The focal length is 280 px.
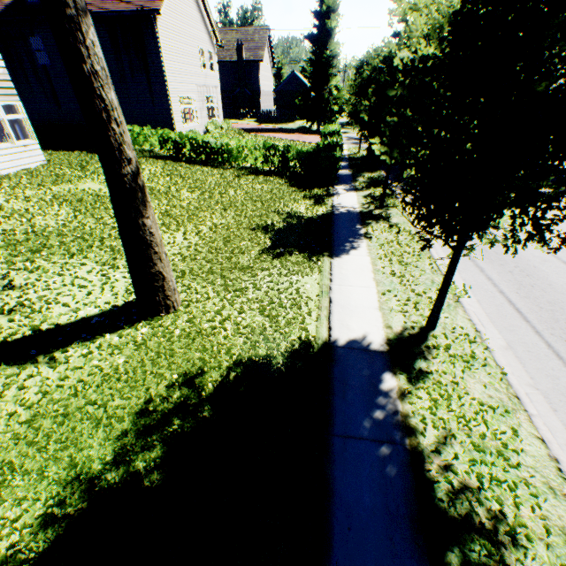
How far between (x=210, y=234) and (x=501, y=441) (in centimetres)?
859

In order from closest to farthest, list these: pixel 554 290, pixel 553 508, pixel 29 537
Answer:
pixel 29 537 → pixel 553 508 → pixel 554 290

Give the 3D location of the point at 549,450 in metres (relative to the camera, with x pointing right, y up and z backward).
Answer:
(3.74, -2.35, -3.97)

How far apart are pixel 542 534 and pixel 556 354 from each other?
3733 mm

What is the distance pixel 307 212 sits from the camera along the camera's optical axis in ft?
39.4

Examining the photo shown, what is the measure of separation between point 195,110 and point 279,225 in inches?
727

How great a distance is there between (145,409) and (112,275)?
13.0 feet

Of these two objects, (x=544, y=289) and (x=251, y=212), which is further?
(x=251, y=212)

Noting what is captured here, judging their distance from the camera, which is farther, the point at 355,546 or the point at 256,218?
the point at 256,218

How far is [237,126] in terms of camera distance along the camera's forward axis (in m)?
34.4

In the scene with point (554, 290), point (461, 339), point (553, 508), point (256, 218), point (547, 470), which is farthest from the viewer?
point (256, 218)

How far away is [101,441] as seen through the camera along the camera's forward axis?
12.3 feet

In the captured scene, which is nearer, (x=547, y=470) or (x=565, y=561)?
(x=565, y=561)

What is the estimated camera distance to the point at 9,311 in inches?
215

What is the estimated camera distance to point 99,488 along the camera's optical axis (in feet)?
11.0

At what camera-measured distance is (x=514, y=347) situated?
5.77 m

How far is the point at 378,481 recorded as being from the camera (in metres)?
3.66

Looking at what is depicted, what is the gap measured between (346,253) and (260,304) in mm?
3760

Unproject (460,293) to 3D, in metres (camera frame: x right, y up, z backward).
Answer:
(4.41, -0.25, -7.04)

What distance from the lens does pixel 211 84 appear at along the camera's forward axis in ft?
82.8

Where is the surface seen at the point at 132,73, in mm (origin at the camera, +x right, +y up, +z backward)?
(-9949, 13800, -18672)

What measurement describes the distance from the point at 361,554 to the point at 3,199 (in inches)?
545

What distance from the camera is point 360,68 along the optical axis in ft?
68.6
